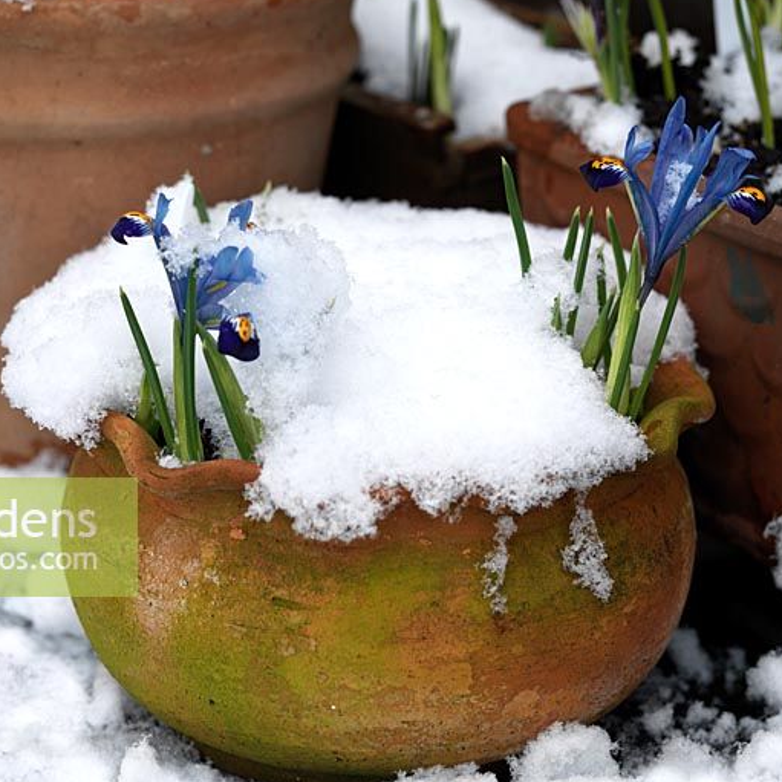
The blue iris flower at (678, 187) lies at roughly 103.6cm from the camera.
The distance from the camera to the green mossy pot at (387, 614) is 105.9cm.
The spot at (181, 475) lies at roughly 104.8cm from the camera.
The camera depth at the spot at (57, 106) is 124.4cm.
Between the blue iris flower at (678, 187) and the green mossy pot at (387, 614), the distance is 19.7cm.
